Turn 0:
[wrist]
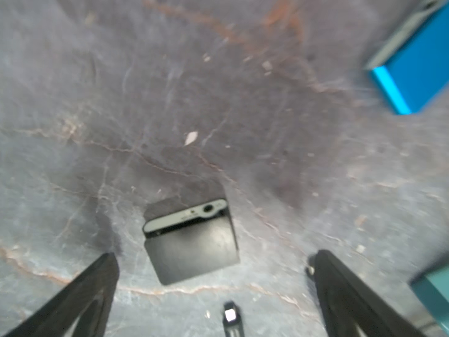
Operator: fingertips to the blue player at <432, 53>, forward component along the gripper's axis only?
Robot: 2.8 cm
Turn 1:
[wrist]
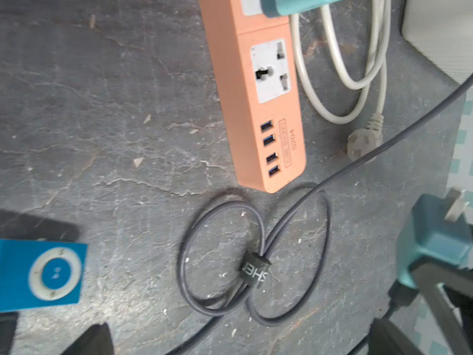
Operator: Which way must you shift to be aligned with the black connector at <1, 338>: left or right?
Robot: left
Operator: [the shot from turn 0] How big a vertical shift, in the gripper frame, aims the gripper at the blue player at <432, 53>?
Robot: up: 8.3 cm
